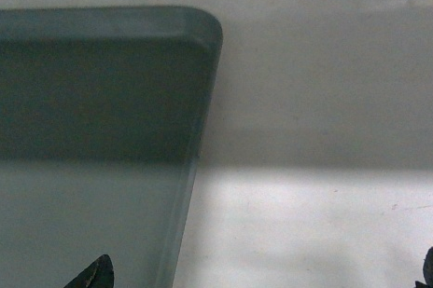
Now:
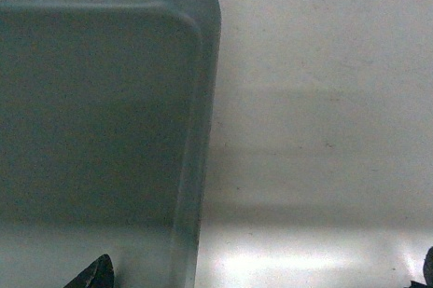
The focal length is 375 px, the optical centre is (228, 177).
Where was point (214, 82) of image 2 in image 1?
[214, 87]
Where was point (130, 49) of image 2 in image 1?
[157, 69]
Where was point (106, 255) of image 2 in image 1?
on the gripper
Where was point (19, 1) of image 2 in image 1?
[82, 41]
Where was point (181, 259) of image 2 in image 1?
[184, 186]
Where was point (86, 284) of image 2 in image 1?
on the gripper
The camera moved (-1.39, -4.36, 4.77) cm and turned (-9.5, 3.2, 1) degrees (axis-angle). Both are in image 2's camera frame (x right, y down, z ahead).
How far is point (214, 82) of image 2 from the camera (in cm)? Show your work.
Match in image 1: (214, 87)
Lens distortion: small
Corrected for the turn = (214, 87) rotated by (9.5, -3.2, -1) degrees = (189, 18)
Parallax in y = 18 − 82 = -64 px
Pixels from centre = 18 − 177 = -159 px
Depth = (focal length × move down − pixels from centre × move ahead) / parallax = (375 × (-4.36) − (-159) × 4.77) / (-64) = (-1635 − (-758.43)) / (-64) = -876.57 / (-64) = 13.7 cm
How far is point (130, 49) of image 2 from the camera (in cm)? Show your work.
Match in image 1: (157, 69)
Lens distortion: small
Corrected for the turn = (157, 69) rotated by (9.5, -3.2, -1) degrees = (127, -3)
Parallax in y = -3 − 49 = -52 px
Pixels from centre = -3 − 177 = -180 px
Depth = (focal length × move down − pixels from centre × move ahead) / parallax = (375 × (-4.36) − (-180) × 4.77) / (-52) = (-1635 − (-858.6)) / (-52) = -776.4 / (-52) = 14.9 cm
